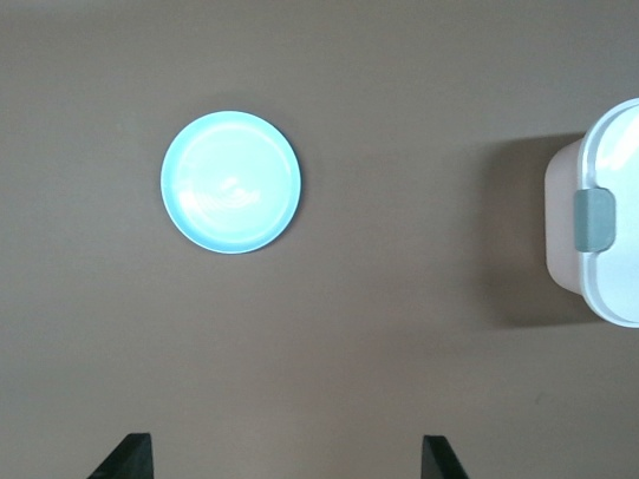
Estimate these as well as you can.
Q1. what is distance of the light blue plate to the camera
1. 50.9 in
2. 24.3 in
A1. 2. 24.3 in

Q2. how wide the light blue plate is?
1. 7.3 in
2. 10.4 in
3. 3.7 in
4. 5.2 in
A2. 1. 7.3 in

